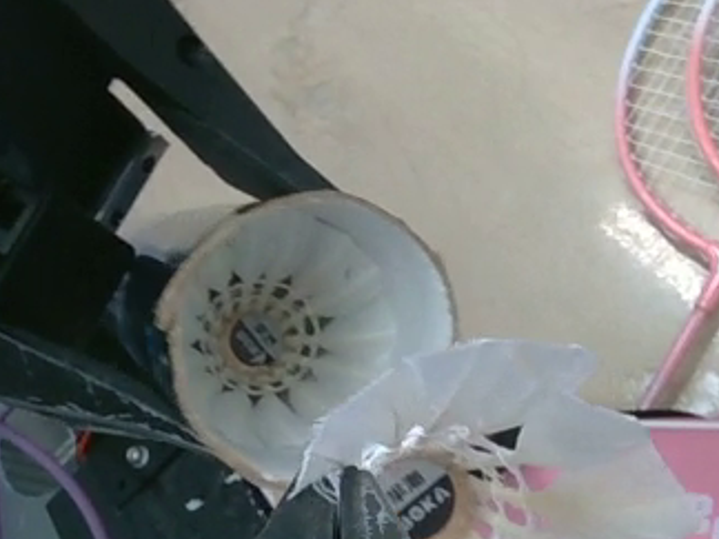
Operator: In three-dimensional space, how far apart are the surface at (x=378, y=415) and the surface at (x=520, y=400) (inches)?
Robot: My estimate is 1.0 inches.
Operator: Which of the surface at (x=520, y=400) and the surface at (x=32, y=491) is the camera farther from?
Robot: The surface at (x=32, y=491) is more distant.
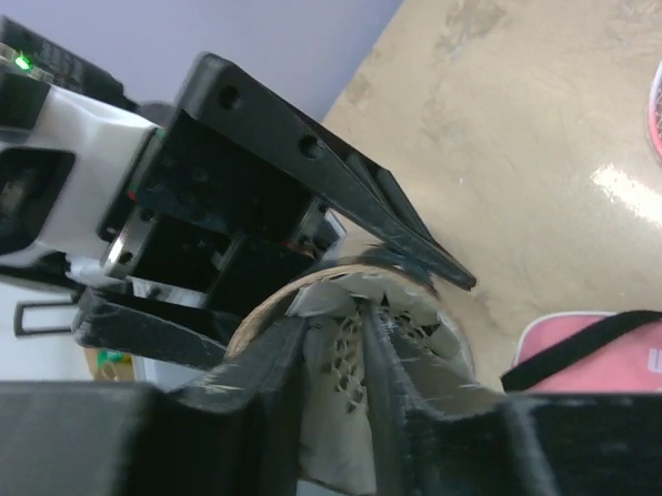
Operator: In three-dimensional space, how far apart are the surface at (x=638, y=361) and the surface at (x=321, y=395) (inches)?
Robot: My estimate is 10.2 inches.
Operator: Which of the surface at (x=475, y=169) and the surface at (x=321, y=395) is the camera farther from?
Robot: The surface at (x=475, y=169) is more distant.
